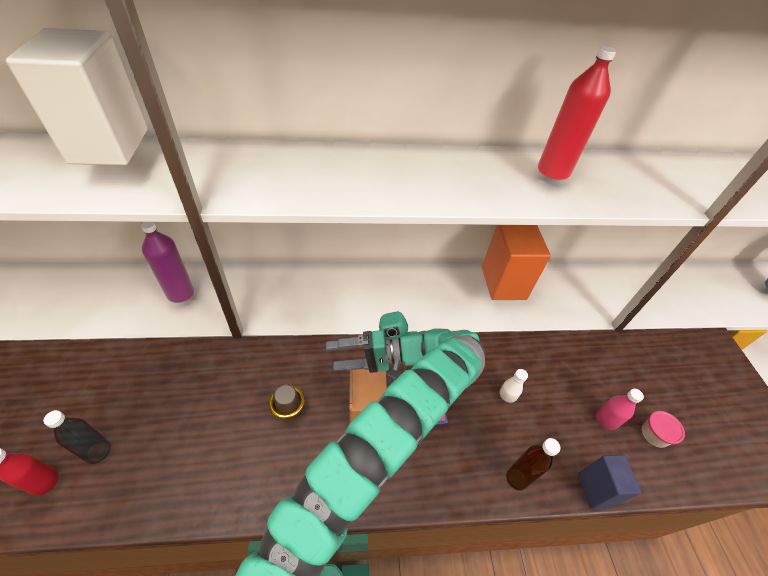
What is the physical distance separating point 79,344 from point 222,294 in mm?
524

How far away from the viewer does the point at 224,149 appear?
44.02 inches

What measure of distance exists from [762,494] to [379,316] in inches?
46.54

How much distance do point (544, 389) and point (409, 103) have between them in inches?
36.85

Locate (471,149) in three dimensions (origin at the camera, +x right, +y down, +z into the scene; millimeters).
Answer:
(256, -405, 1206)

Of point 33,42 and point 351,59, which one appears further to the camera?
point 351,59

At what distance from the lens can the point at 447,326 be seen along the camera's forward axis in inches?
55.39

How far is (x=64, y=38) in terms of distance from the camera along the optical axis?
0.810 m

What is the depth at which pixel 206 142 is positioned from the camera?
3.719ft

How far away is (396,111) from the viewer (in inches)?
44.35

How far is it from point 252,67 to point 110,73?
308mm

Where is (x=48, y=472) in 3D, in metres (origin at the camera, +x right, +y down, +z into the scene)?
(-0.806, 0.443, 0.992)

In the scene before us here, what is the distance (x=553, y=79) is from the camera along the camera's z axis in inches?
42.86

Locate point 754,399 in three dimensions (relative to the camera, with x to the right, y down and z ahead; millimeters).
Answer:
(1180, 355, 1314)

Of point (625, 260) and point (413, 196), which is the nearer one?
point (413, 196)

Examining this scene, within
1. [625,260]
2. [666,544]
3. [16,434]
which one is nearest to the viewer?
[16,434]

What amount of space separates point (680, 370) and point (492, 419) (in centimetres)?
69.0

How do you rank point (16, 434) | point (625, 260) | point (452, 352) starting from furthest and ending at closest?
point (625, 260) → point (16, 434) → point (452, 352)

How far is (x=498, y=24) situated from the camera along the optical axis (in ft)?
3.213

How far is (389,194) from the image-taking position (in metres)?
1.042

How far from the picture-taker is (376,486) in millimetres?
549

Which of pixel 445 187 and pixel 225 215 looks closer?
pixel 225 215

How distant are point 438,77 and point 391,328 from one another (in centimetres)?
66.1
